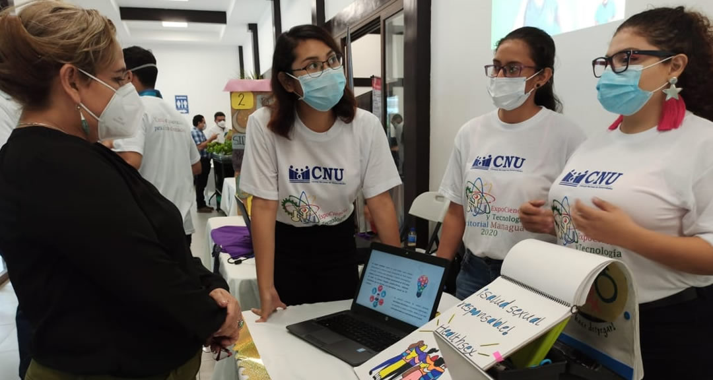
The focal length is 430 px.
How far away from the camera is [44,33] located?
76 cm

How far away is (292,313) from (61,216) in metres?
0.72

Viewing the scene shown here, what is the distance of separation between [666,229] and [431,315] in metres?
0.55

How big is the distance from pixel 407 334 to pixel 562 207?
503mm

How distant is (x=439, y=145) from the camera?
2.76 m

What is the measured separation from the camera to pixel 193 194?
2.58 metres

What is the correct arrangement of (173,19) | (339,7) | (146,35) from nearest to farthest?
(339,7), (173,19), (146,35)

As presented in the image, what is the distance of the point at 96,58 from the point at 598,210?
107cm

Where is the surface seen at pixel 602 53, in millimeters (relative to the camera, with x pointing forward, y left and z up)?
(1557, -887, 494)

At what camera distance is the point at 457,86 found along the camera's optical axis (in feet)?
8.18

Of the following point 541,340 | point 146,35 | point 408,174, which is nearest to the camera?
point 541,340

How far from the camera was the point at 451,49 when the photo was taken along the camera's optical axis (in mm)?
2533

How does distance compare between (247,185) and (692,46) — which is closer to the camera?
(692,46)

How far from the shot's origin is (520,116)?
138 cm

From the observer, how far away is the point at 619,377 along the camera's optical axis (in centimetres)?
77

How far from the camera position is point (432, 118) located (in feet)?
9.24

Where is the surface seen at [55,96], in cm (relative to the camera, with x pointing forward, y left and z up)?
(80, 56, 17)

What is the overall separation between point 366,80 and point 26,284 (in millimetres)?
5046

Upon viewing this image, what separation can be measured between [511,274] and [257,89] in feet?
9.54

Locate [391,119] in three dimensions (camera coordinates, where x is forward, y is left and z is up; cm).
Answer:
(367, -29, 60)

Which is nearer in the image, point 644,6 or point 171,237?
point 171,237

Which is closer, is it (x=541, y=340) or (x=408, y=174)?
(x=541, y=340)

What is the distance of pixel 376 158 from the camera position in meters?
1.46
